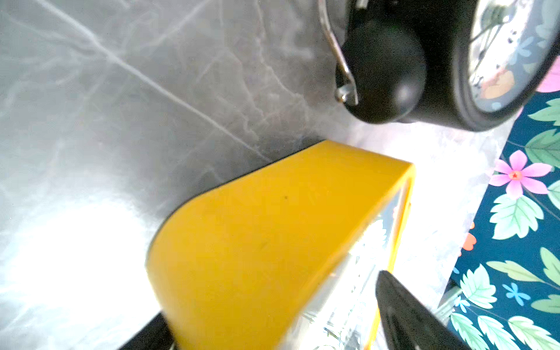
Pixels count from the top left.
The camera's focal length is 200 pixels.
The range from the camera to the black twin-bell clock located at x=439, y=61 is 0.065 metres.
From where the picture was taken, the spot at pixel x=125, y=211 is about 0.079 metres away.
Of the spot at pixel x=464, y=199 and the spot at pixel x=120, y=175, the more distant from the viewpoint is the spot at pixel x=464, y=199.
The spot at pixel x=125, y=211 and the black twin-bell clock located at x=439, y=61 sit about 0.127 metres from each other.
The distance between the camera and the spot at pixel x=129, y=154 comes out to 0.073 metres.
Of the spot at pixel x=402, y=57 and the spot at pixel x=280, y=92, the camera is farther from the spot at pixel x=280, y=92.
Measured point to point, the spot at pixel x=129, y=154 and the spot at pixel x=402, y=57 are 0.102 metres apart.
